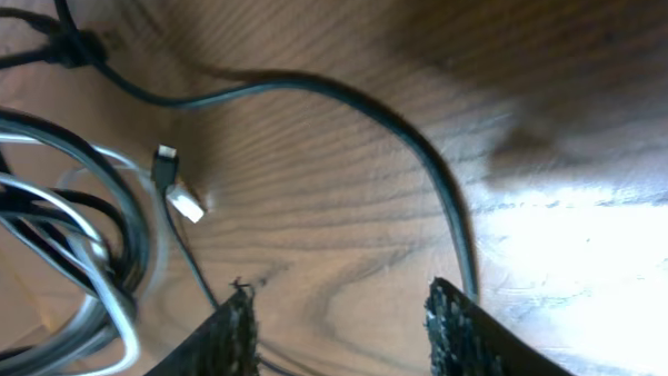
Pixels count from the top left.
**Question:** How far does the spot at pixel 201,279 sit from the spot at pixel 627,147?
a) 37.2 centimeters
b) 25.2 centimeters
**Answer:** b

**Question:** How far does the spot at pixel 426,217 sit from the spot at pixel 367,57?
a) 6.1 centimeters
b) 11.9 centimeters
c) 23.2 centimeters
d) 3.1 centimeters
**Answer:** a

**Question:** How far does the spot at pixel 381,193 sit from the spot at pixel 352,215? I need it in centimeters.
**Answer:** 2.0 centimeters

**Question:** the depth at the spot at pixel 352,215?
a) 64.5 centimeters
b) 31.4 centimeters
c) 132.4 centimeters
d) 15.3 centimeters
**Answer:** d

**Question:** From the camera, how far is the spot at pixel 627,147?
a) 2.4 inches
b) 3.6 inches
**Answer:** b

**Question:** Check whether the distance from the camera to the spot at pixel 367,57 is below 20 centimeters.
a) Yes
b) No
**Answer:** a

